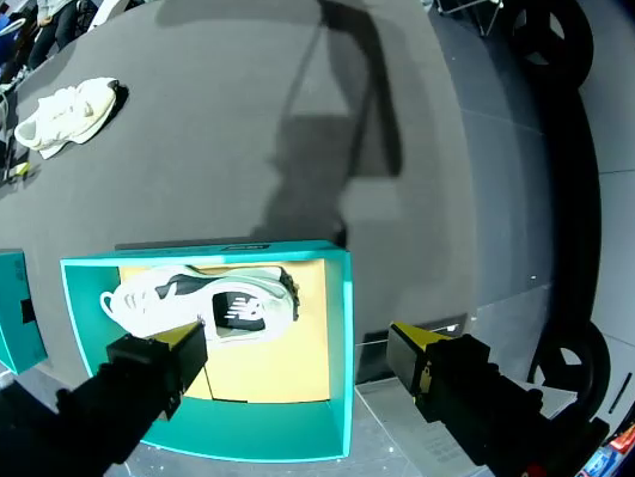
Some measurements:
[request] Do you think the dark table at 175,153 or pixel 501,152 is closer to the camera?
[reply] The dark table at 175,153.
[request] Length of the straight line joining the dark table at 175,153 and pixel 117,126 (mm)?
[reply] About 161 millimetres.
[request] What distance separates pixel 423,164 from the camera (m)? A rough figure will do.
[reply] About 0.39 metres.
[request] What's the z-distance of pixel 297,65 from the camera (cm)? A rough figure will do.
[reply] About 35 centimetres.
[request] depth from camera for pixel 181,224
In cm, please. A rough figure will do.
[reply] About 35 centimetres.
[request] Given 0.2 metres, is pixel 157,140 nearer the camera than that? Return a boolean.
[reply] False
